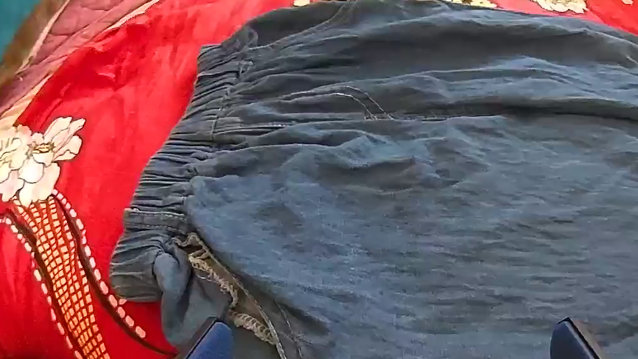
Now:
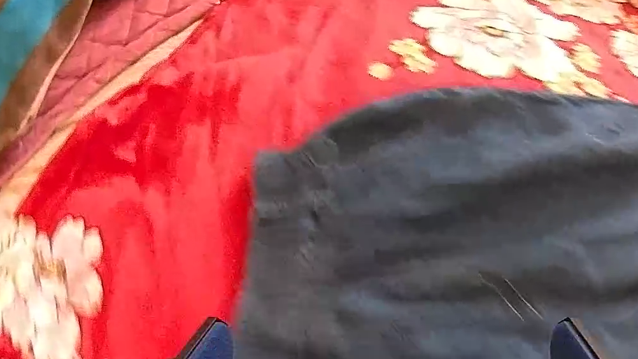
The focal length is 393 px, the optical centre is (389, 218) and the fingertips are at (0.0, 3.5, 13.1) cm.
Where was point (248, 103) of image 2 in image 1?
[200, 29]
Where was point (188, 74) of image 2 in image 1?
[157, 17]
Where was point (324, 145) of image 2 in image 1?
[248, 34]
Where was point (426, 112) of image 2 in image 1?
[323, 13]
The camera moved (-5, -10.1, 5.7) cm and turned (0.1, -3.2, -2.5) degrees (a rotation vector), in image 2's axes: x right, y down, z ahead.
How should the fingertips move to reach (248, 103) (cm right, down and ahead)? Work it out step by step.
Same point in image 1: (200, 29)
Lens distortion: too large to triangulate
Depth by eye ≈ 25.8 cm
Right of the camera ≈ -10.0 cm
Down from the camera ≈ -8.2 cm
Offset = (right, down, depth) - fingertips = (-10.0, -8.2, 25.8) - (0.0, 3.5, 13.1) = (-10.0, -11.7, 12.7) cm
Would closing now pinch that exact spot? no
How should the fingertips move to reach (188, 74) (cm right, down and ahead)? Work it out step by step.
Same point in image 1: (157, 17)
Lens distortion: too large to triangulate
Depth by eye ≈ 26.8 cm
Right of the camera ≈ -16.0 cm
Down from the camera ≈ -11.4 cm
Offset = (right, down, depth) - fingertips = (-16.0, -11.4, 26.8) - (0.0, 3.5, 13.1) = (-16.0, -14.9, 13.7) cm
Would closing now pinch that exact spot? no
